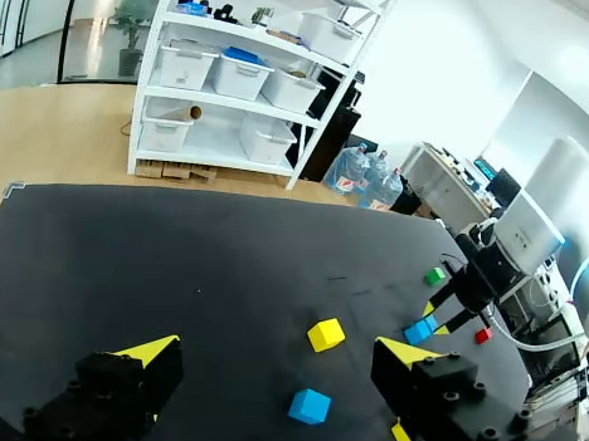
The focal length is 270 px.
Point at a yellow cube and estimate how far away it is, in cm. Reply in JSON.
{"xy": [327, 333], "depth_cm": 30.2}
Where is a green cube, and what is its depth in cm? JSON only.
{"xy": [436, 275], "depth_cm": 51.6}
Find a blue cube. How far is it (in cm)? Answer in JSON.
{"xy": [310, 405], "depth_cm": 23.2}
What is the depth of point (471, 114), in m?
2.151
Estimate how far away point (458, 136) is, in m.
2.370
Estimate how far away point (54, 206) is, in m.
0.273
